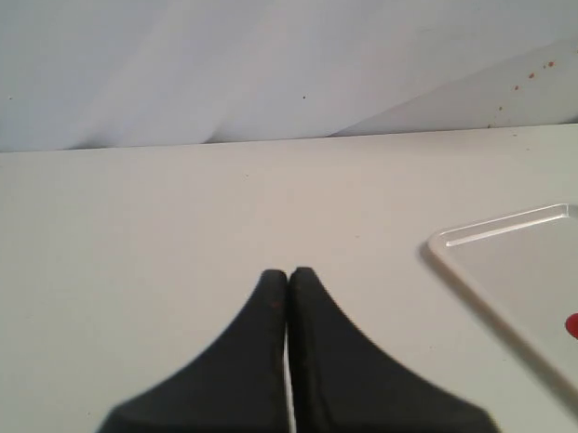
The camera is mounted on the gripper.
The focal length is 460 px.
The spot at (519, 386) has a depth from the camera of 315 mm.
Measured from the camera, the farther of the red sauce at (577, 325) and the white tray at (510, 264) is the white tray.
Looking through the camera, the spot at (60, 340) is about 362 mm away.
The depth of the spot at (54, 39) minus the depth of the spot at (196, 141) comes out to -110 mm.
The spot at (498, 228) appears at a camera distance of 473 mm.
